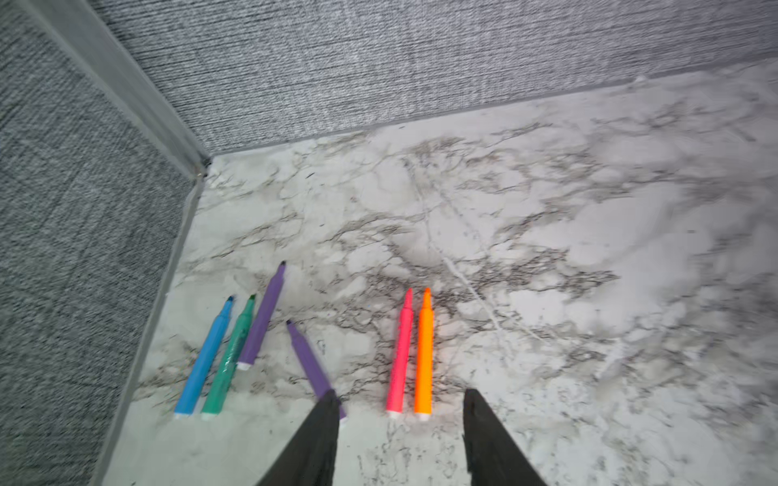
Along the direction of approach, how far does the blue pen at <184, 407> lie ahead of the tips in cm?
11.2 cm.
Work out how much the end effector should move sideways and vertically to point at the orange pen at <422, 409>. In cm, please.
Right by 2.3 cm / down by 14.7 cm.
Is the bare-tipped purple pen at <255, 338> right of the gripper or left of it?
Left.
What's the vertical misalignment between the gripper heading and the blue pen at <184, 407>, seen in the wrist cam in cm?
Down by 16.7 cm.
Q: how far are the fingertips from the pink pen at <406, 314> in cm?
19.9 cm.
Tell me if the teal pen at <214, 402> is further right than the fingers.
No.
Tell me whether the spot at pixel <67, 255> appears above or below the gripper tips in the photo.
Above.
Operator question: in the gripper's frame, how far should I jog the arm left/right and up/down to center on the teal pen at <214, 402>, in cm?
Left by 18.3 cm / down by 16.4 cm.
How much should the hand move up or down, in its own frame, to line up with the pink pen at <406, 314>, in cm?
Down by 10.5 cm.
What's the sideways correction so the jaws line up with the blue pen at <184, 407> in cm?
Left by 21.2 cm.
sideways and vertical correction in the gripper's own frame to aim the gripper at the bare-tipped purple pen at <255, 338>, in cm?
Left by 15.6 cm / down by 13.0 cm.
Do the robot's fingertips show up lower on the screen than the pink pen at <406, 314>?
Yes.
